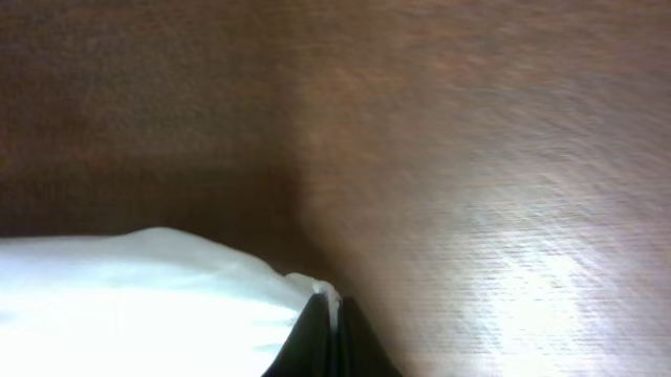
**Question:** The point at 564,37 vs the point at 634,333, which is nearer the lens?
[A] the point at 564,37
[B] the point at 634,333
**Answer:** A

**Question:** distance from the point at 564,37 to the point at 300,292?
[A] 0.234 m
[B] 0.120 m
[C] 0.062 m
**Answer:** B

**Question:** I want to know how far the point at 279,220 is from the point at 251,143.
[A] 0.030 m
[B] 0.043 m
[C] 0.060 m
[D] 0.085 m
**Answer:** A

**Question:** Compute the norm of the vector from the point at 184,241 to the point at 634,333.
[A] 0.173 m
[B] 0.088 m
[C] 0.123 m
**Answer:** A

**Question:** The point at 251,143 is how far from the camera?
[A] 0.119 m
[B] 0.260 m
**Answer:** A

